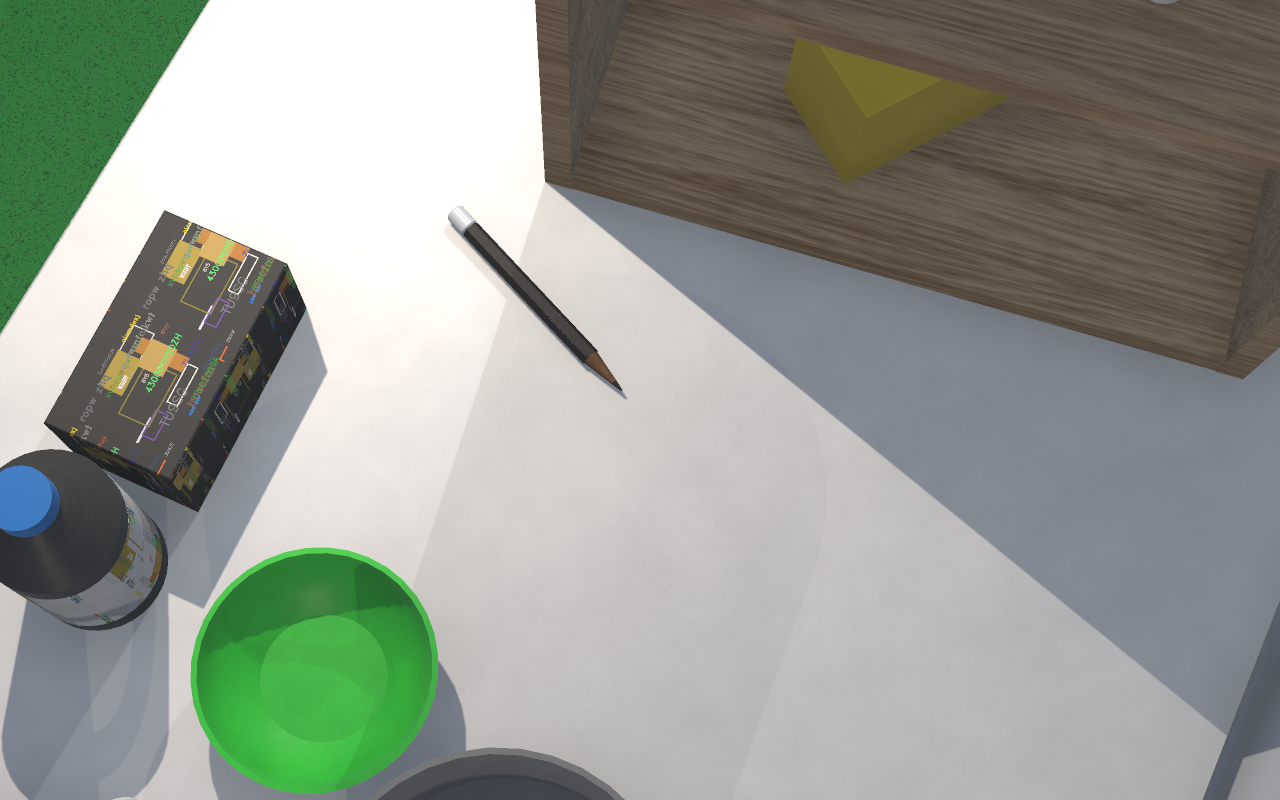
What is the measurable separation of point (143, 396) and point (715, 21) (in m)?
0.381

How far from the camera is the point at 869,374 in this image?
3.289 feet

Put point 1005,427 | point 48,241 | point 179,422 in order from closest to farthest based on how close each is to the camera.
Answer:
point 179,422 < point 1005,427 < point 48,241

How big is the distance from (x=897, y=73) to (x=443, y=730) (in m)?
0.408

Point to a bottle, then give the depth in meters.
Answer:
[77, 541], 0.846 meters

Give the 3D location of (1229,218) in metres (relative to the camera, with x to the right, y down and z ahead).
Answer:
(0.325, -0.100, 1.018)

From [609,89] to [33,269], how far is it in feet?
2.649

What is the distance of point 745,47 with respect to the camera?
104.0cm

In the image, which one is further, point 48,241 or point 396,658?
point 48,241

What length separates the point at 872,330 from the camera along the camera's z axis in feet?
3.313

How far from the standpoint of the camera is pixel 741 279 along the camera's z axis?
1016mm

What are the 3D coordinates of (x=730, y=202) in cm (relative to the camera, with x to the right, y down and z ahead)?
(5.0, -10.8, 101.3)

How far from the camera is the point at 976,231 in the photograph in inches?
39.83

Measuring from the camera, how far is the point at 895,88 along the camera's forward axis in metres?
0.940

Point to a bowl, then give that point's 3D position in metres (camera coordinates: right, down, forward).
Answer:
[314, 670], at (-0.167, 0.138, 0.944)

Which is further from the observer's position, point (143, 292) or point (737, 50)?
point (737, 50)

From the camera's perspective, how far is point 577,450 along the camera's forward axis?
3.234ft

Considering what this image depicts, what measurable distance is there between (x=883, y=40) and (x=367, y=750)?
43.0 cm

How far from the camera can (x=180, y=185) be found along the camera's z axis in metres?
1.023
